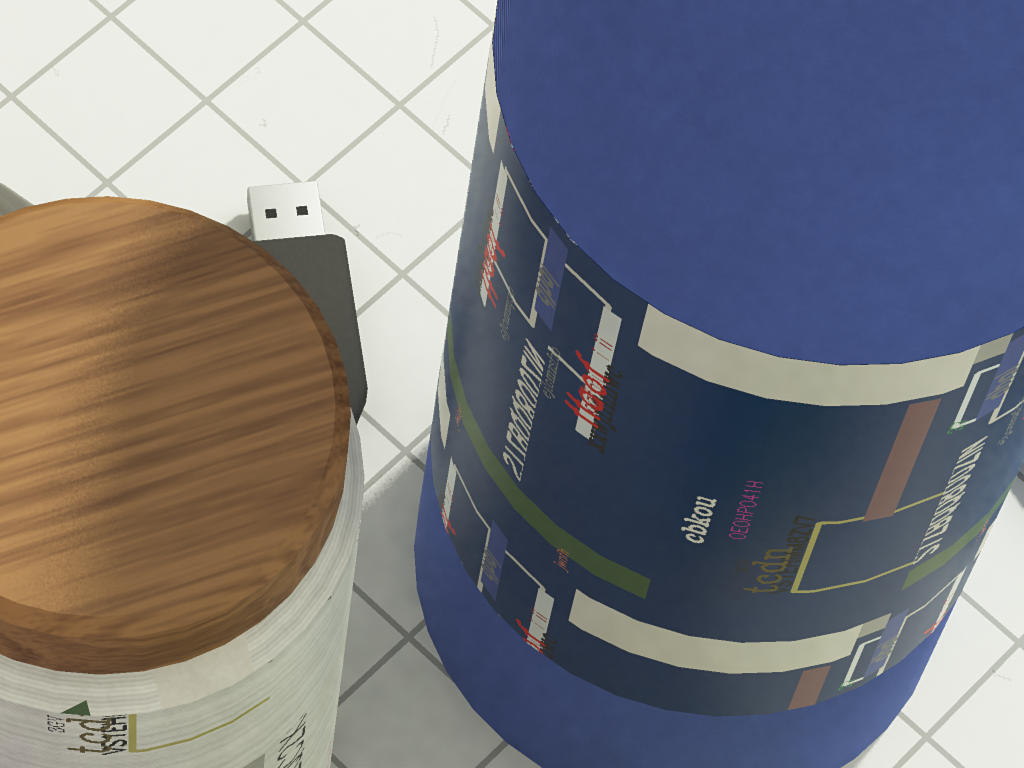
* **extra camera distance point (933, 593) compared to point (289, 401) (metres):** 0.09
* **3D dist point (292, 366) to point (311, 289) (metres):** 0.17
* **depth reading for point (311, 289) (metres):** 0.64
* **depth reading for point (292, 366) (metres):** 0.48
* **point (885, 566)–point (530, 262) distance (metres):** 0.08
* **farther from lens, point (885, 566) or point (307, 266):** point (307, 266)
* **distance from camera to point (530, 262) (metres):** 0.50
